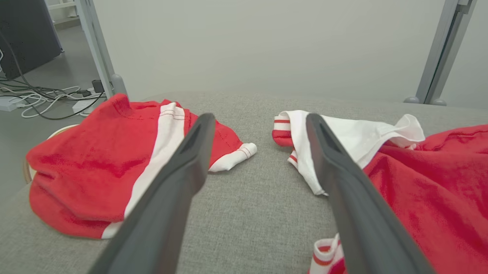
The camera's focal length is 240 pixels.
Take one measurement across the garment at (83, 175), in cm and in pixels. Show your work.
Real size ≈ 16.7 cm
Edge pixels: (48, 224), (137, 102)
Size in pixels = √((137 − 48)² + (224 − 102)²) = 151 px
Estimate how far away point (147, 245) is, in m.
0.06
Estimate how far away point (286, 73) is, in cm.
70.8
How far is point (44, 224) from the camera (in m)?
0.21
